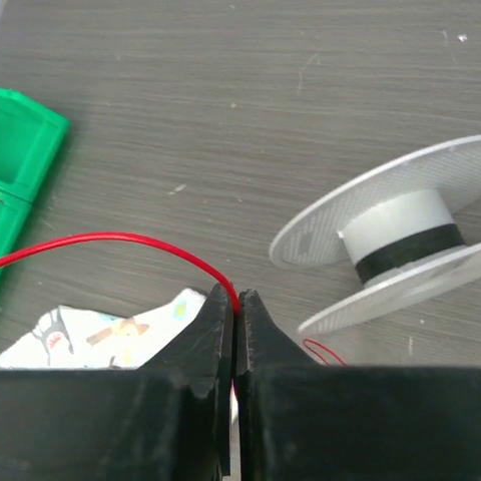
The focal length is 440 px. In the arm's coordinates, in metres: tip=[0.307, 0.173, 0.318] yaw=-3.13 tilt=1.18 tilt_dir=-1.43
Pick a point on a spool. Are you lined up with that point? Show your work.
Spool: at (382, 224)
Going straight down, the gripper lands at: (335, 346)
Gap right in the image ≈ 0.053 m
Gap up in the image ≈ 0.074 m
Image right, in the arm's axes = (cos(yaw), sin(yaw)) = (cos(-3.13), sin(-3.13)) = (-1.000, -0.012)
Image up, in the arm's axes = (-sin(yaw), cos(yaw)) = (0.012, -1.000)
Move = gap right * image right + gap up * image up = 0.053 * (-1.000, -0.012) + 0.074 * (0.012, -1.000) = (-0.052, -0.075) m
Target = tip + move = (0.307, 0.173) + (-0.052, -0.075) = (0.255, 0.098) m
Length of the move = sqrt((-0.052)^2 + (-0.075)^2) = 0.091 m
Lined up (within 0.02 m)? 0.091 >= 0.02, so no
